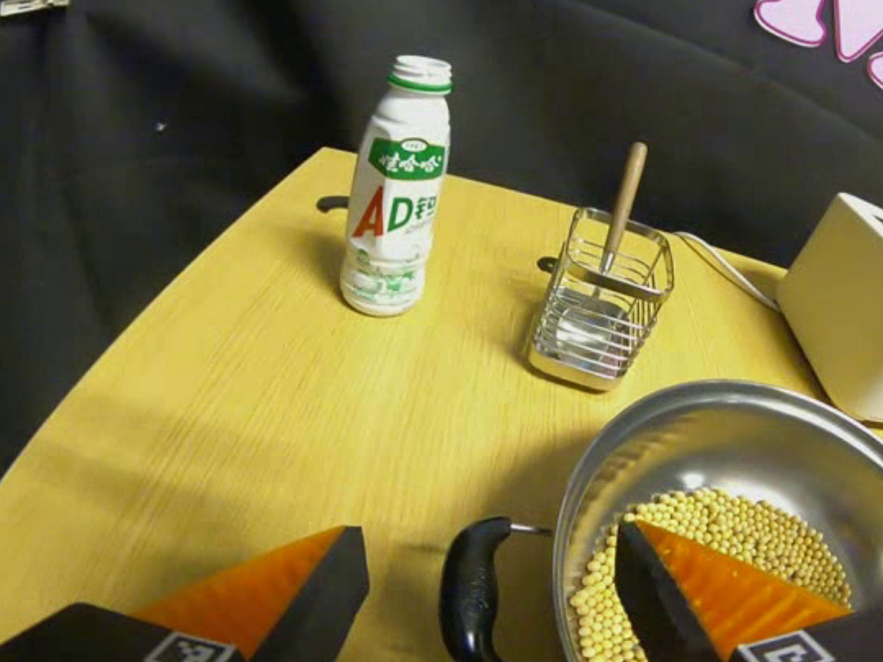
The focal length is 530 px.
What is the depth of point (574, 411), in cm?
34.3
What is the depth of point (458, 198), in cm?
56.3
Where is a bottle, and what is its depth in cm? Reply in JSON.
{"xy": [401, 165], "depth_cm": 29.8}
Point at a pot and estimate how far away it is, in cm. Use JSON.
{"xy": [749, 438], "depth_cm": 29.4}
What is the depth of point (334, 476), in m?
0.252
